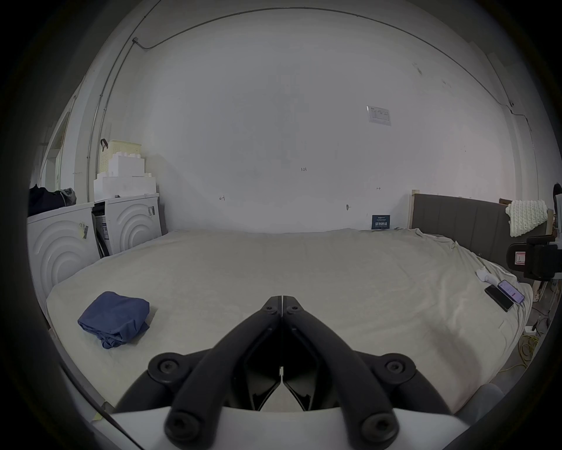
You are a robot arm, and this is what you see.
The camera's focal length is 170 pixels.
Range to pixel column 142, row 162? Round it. 99 centimeters
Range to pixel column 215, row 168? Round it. 121 centimeters
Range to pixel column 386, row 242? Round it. 83 centimeters
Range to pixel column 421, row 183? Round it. 111 centimeters
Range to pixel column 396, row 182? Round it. 114 centimeters
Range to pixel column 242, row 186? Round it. 123 centimeters
